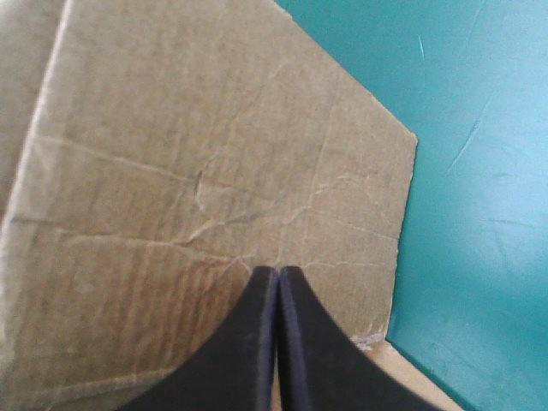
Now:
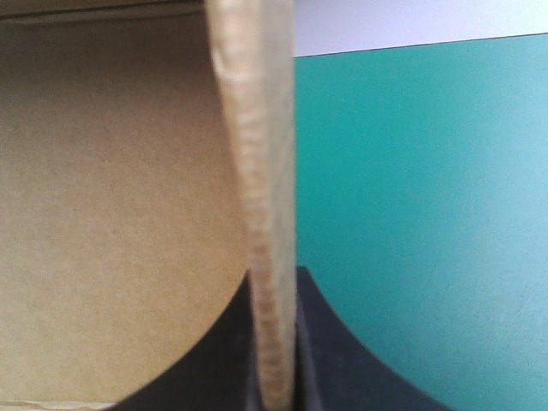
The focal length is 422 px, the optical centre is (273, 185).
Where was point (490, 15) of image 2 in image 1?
out of view
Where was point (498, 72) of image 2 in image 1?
out of view
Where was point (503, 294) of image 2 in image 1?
out of view
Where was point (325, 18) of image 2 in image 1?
out of view
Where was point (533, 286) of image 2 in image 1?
out of view
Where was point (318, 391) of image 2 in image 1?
on the gripper
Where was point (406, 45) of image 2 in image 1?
out of view
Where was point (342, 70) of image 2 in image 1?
out of view
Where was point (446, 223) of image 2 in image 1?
out of view
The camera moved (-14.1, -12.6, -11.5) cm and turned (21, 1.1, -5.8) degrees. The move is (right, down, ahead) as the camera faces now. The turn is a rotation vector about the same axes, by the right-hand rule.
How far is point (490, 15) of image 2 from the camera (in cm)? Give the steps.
In image 1: out of view, so can't triangulate
Depth by eye ~ 55.7 cm
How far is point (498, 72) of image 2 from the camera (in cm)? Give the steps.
In image 1: out of view, so can't triangulate
Depth by eye ~ 50.7 cm
